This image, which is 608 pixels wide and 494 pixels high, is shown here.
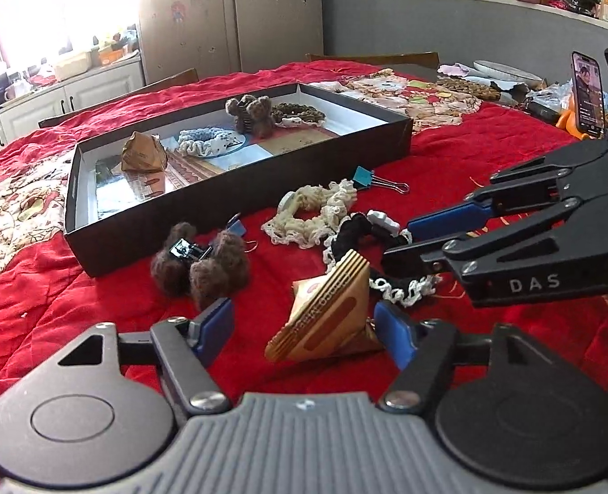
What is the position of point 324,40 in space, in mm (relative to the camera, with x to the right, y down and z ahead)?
(111, -1128, 1579)

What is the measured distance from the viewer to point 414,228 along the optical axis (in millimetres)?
196

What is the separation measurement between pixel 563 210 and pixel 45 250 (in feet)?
1.18

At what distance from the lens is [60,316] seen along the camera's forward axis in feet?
0.57

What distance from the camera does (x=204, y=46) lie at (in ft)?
4.17

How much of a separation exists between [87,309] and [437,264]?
20.9 centimetres

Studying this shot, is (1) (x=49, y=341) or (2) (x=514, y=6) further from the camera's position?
(2) (x=514, y=6)

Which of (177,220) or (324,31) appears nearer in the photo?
(177,220)

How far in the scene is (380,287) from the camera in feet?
0.59

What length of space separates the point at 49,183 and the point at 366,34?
1485 mm

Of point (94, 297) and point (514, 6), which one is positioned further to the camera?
point (514, 6)

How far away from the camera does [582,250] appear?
0.284 ft

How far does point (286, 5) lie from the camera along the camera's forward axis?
1317 millimetres

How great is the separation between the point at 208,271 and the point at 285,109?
303 millimetres

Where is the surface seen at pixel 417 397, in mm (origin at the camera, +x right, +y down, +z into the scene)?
(24, 32, 63)

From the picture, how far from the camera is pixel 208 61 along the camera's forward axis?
4.334 ft

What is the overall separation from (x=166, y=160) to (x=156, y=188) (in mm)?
45

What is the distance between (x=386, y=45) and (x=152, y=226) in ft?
4.71

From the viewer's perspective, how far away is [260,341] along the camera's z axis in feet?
0.55

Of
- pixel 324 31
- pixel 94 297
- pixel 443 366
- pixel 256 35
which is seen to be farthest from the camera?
pixel 324 31

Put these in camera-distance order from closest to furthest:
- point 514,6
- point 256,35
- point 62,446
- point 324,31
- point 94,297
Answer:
point 62,446, point 94,297, point 514,6, point 256,35, point 324,31

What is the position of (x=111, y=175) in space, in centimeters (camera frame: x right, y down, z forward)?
(-21.0, -7.5, 31.5)

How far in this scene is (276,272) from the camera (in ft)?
0.67
